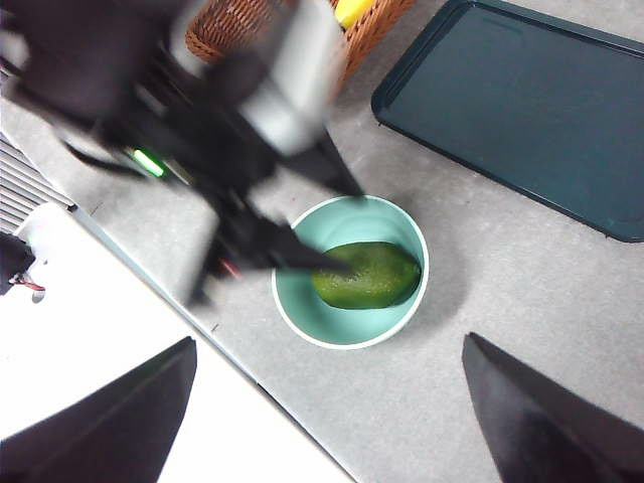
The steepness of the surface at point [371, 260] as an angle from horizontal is 16°.
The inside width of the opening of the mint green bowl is 11 centimeters.
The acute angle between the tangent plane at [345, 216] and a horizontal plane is 69°.
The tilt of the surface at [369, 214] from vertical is 19°.
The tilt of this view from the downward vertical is 29°.
